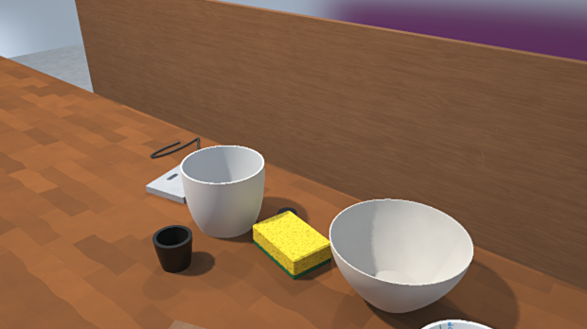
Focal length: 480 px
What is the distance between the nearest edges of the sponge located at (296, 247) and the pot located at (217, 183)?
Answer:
roughly 0.6 in
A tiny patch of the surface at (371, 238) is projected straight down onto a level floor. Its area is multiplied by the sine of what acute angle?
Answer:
roughly 32°
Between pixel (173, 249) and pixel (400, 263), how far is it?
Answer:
roughly 11.1 in
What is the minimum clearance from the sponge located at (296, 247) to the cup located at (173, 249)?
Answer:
roughly 3.2 in
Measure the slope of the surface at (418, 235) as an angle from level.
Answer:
roughly 61°
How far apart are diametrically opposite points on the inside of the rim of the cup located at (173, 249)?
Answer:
roughly 1.5 in
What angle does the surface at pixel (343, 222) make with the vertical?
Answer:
roughly 14°
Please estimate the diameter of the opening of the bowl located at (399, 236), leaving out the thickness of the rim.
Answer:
roughly 6.1 in
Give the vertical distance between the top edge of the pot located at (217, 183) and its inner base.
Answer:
roughly 3.5 in
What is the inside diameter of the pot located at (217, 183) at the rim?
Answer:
roughly 4.3 in
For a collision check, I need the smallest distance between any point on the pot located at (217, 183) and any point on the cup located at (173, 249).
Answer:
roughly 1.3 in
